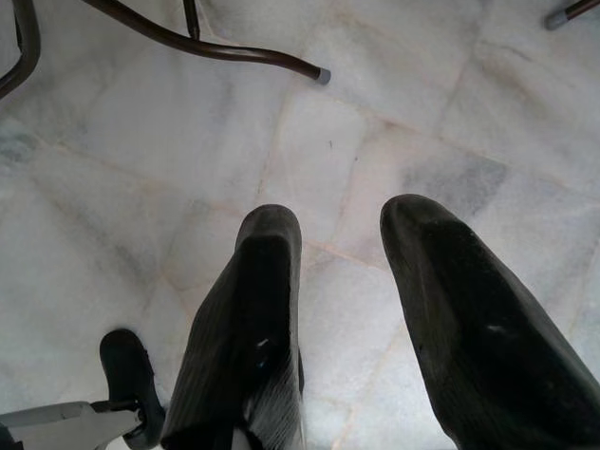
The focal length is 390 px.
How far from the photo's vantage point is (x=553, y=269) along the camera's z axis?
2.141ft

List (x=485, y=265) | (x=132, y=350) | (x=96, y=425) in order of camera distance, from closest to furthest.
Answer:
(x=485, y=265), (x=96, y=425), (x=132, y=350)

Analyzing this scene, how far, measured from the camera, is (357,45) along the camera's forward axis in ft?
2.286

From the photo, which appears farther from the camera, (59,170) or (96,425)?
(59,170)

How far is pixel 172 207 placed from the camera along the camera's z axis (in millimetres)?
674

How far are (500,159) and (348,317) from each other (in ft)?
1.267

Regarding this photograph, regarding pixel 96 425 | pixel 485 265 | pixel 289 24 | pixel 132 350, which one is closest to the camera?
pixel 485 265

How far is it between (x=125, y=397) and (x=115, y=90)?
0.538 metres

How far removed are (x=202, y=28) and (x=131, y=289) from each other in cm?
49.4

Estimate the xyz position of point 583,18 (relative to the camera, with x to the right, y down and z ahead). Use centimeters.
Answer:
(52.2, -38.1, 69.2)

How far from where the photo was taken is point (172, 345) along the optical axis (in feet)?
2.118

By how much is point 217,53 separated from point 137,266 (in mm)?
376

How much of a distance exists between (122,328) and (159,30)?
0.475m

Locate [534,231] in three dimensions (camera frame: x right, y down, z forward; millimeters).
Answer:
(411, 11, 658)

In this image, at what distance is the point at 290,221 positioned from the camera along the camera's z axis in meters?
0.092

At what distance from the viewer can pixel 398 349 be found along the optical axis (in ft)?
2.094

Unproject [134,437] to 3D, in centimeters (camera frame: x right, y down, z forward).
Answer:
(-25.1, 32.3, 58.3)

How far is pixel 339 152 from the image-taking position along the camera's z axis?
0.676 m

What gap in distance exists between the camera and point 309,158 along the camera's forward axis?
676 millimetres

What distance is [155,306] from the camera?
65.4cm

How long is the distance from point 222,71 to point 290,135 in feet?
0.580

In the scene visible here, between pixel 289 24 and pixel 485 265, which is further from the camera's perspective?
pixel 289 24
